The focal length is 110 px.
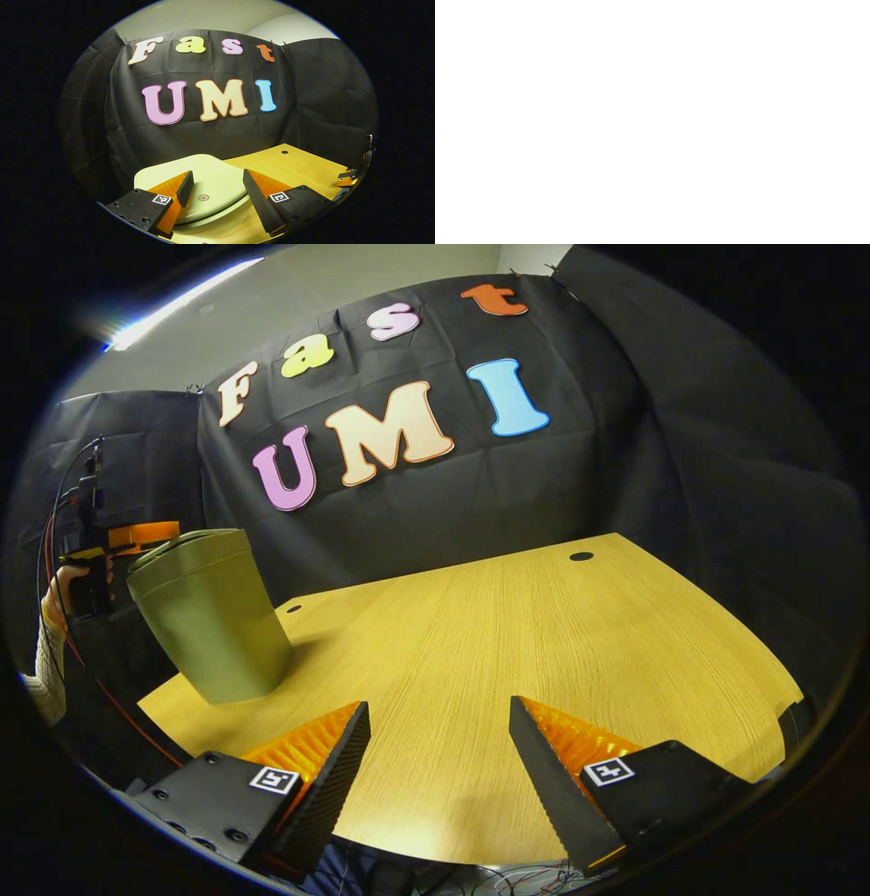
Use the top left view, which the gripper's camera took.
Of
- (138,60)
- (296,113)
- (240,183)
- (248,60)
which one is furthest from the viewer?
(296,113)

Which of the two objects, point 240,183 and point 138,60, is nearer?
point 240,183

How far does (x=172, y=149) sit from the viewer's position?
63.2 cm

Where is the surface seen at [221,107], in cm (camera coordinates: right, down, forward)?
(3.1, -11.6, 68.7)

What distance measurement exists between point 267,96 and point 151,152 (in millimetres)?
968

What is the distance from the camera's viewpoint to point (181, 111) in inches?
24.49

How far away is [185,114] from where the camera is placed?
24.90 inches

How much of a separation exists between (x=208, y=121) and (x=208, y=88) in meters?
0.246

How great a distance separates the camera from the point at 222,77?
2.225 ft

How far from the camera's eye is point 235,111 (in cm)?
71.3

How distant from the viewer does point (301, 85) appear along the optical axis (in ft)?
2.350

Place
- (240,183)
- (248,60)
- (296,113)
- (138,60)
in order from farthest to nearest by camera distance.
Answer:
(296,113)
(248,60)
(138,60)
(240,183)

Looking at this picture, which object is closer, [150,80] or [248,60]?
[150,80]

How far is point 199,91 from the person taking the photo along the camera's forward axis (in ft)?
2.105

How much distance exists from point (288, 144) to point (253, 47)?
111.0 cm

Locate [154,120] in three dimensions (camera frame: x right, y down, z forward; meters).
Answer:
(-0.384, -0.018, 0.585)

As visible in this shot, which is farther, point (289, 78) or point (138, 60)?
point (289, 78)

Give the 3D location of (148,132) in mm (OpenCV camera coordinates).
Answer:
(-440, 67, 581)

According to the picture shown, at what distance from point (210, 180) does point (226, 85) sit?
0.672m

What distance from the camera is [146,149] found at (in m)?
0.588

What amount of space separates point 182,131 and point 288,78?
1.067 m

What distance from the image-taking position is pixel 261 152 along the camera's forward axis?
0.766m

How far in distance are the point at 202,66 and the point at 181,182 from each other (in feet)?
2.437
